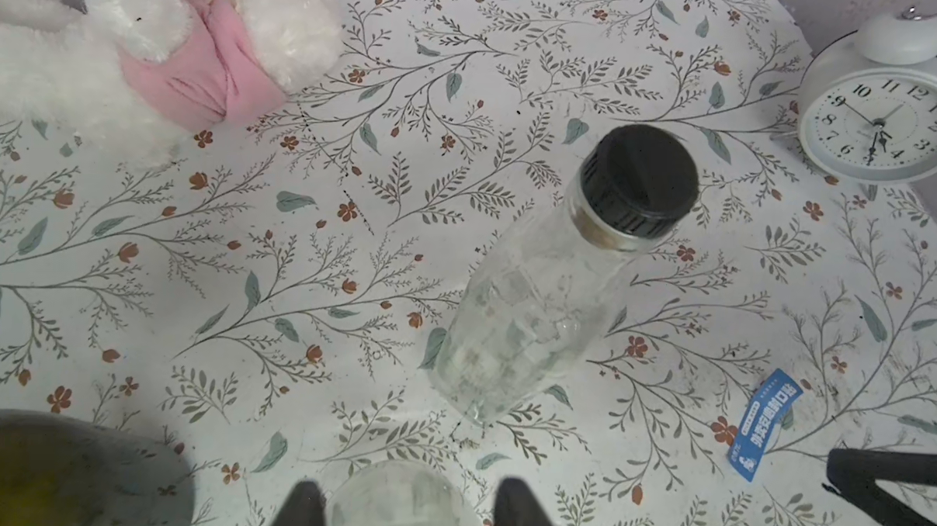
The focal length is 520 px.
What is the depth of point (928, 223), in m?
0.445
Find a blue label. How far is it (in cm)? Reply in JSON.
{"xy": [780, 392], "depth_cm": 37.1}
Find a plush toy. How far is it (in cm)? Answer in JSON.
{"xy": [175, 58], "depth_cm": 34.4}
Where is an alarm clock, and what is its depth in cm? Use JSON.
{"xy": [899, 91], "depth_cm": 38.7}
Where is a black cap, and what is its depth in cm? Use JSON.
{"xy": [640, 181], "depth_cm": 14.1}
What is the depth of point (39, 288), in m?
0.384
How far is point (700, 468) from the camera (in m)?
0.352
